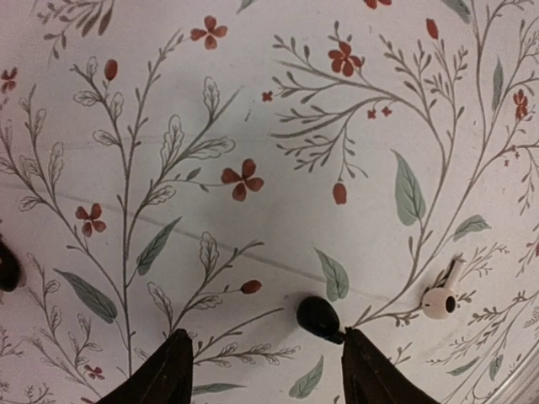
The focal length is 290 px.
Operator: In the end effector's frame, what displacement reaches the white earbud in centimetres? No need to be exact. Format: JSON Count right and up and forward as positive.
Robot: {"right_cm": 8, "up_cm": 0, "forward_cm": 1}
